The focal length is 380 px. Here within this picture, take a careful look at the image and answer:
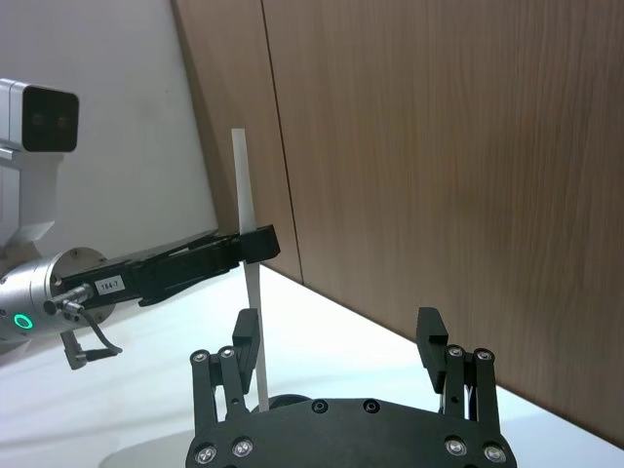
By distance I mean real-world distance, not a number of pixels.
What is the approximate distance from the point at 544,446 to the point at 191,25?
2.891 feet

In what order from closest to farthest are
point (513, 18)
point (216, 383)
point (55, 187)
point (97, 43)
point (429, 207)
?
1. point (216, 383)
2. point (55, 187)
3. point (513, 18)
4. point (429, 207)
5. point (97, 43)

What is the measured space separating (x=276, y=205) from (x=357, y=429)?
2.047 feet

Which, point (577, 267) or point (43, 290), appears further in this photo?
point (577, 267)

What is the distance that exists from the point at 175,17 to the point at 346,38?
54.2 cm

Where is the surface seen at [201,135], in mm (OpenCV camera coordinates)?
(-266, -235, 905)

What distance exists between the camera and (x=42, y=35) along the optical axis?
2.328 feet

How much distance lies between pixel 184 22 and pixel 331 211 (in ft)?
1.769

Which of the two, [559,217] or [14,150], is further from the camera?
[559,217]

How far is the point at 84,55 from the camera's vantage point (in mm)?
751

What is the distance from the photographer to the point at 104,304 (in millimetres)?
242

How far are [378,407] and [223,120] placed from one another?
0.755 meters

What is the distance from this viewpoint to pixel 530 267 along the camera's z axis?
0.365 metres

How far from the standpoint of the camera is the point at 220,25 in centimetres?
68.0

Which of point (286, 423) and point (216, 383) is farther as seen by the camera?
point (216, 383)

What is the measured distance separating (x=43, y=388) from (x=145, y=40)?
68.4cm

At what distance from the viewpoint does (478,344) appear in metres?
0.447

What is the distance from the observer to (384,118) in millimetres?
452

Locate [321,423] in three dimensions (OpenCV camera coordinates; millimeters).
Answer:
(2, 58, 117)

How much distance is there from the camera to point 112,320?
70.7 centimetres

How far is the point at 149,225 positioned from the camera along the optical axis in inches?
35.62

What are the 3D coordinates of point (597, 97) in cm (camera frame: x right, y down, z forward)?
(21.1, -10.1, 28.2)

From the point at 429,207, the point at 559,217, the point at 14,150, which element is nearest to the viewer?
the point at 14,150
